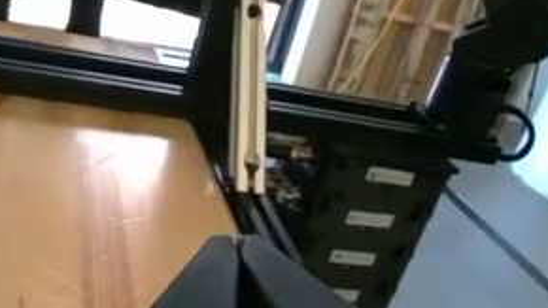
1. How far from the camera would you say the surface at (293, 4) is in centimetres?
Maybe 349.0cm.
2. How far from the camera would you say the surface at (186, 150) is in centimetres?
Maybe 43.9cm.
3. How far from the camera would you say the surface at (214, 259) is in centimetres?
Maybe 9.3cm.
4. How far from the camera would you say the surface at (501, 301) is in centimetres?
Maybe 212.8cm.
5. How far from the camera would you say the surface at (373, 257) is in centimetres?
Maybe 58.9cm.
